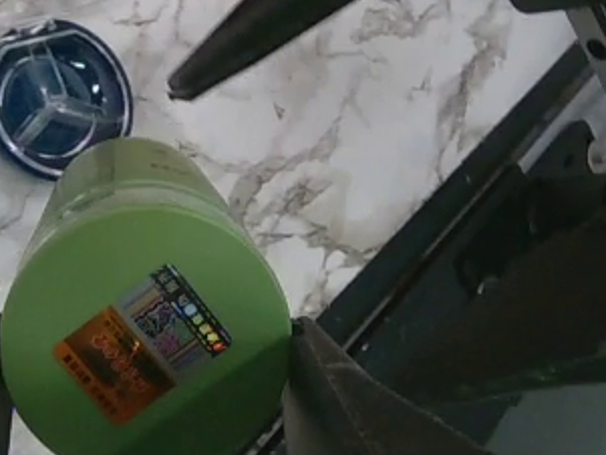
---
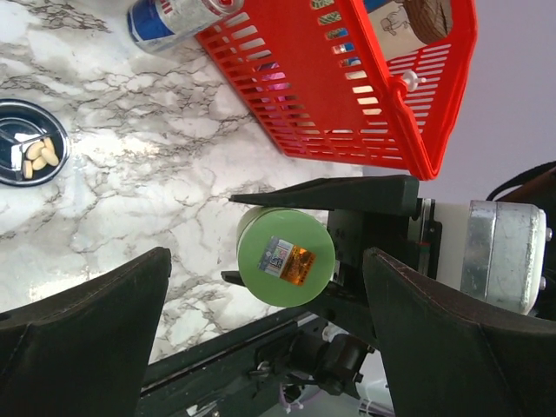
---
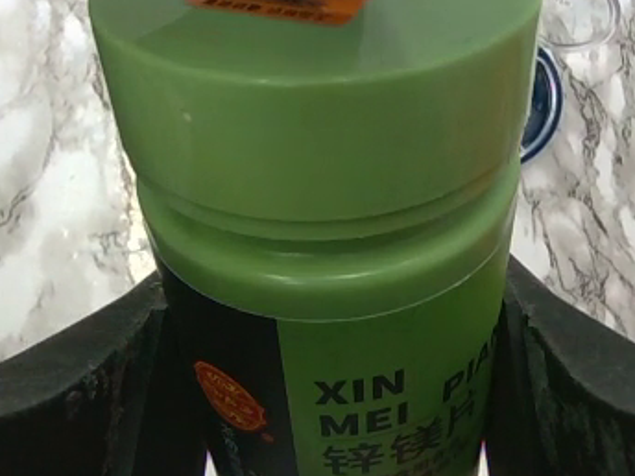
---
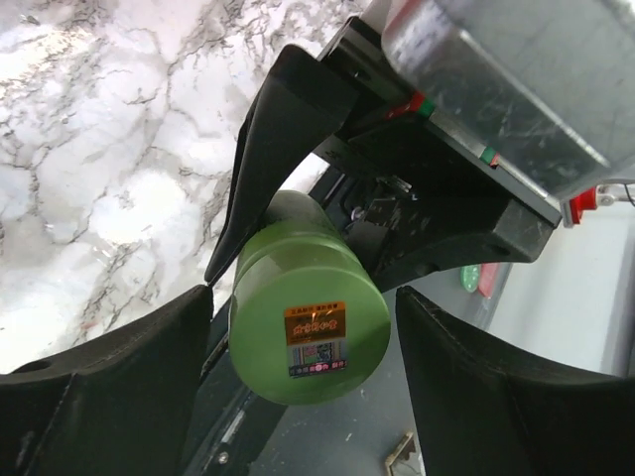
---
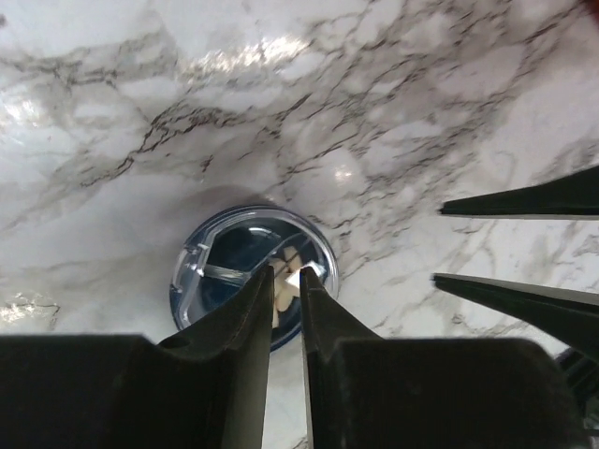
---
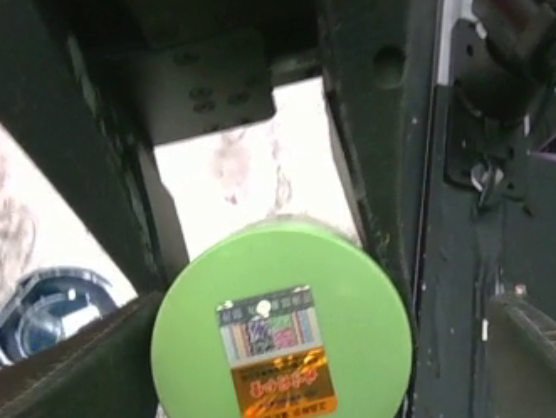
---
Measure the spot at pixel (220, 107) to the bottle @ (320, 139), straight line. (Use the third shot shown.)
0.9 cm
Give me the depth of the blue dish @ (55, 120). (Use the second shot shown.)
30.5 cm
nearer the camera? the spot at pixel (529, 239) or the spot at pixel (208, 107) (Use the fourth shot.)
the spot at pixel (529, 239)
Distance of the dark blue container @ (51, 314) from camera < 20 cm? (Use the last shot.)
no
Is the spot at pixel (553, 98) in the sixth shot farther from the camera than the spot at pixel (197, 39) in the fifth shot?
yes
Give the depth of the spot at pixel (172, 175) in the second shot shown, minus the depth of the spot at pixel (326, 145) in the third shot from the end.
25.3 cm
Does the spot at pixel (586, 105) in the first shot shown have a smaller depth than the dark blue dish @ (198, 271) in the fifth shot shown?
no
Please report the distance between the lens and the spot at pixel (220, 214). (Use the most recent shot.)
46.4 cm
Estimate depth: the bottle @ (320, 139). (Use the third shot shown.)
6.3 cm
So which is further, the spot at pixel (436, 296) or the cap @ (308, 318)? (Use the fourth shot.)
the spot at pixel (436, 296)
